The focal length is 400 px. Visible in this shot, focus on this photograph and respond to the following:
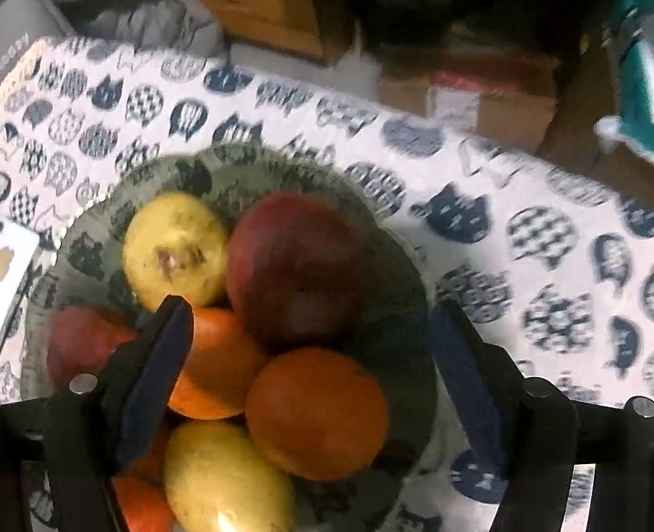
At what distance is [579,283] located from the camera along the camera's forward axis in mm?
190

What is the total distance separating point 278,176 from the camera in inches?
9.76

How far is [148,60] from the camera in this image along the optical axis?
289mm

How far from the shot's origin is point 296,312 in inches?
7.05

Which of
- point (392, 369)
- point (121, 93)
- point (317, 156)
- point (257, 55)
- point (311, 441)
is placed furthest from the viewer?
point (257, 55)

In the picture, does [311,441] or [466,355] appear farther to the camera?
[311,441]

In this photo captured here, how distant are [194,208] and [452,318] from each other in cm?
14.4

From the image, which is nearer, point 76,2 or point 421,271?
point 421,271

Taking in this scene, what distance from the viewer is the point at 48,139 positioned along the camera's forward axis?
293 millimetres

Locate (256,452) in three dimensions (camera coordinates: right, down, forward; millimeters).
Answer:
(-31, 88, 172)

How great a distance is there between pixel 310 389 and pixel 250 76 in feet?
0.741

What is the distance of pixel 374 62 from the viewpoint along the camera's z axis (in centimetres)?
71.1

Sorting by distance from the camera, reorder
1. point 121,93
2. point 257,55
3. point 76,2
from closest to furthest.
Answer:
point 121,93, point 76,2, point 257,55

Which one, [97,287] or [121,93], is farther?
[121,93]

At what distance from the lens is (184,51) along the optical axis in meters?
0.682

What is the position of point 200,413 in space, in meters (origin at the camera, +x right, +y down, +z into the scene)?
(-0.060, 0.074, 0.183)

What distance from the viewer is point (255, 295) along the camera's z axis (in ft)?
0.589

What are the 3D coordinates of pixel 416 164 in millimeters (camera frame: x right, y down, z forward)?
(55, -60, 235)

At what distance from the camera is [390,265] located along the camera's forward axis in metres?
0.189

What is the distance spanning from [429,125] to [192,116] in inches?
6.72

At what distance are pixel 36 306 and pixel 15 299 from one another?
0.082 metres

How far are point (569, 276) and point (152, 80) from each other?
33.3 cm

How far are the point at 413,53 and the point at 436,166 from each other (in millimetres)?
477
